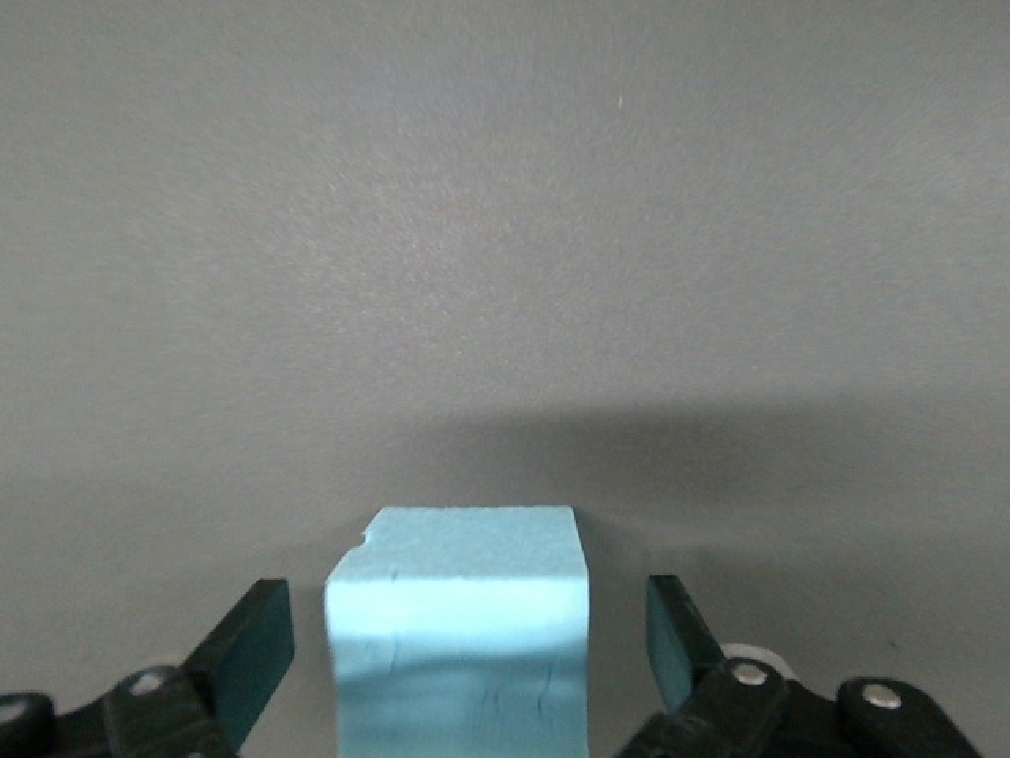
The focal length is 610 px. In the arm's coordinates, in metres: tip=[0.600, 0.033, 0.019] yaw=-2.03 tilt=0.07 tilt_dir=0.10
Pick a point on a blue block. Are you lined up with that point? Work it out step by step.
Blue block: pixel (456, 632)
Going straight down, the gripper lands at: (471, 617)
Offset right in the picture ≈ 0.000 m
Offset up in the picture ≈ 0.011 m, after correcting for the viewing angle (in raw pixels, the point is below the landing spot)
Picture right, in the arm's axes = (cos(yaw), sin(yaw)) = (cos(-2.03), sin(-2.03)) = (-0.443, -0.896)
Picture up, in the arm's axes = (-sin(yaw), cos(yaw)) = (0.896, -0.443)
Move = offset right * picture right + offset up * picture up = 0.000 * (-0.443, -0.896) + 0.011 * (0.896, -0.443) = (0.010, -0.005) m
Target = tip + move = (0.600, 0.033) + (0.010, -0.005) = (0.610, 0.028) m
Distance to move = sqrt(0.010^2 + (-0.005)^2) = 0.011 m
Lined up (within 0.02 m)? 0.011 < 0.02, so yes
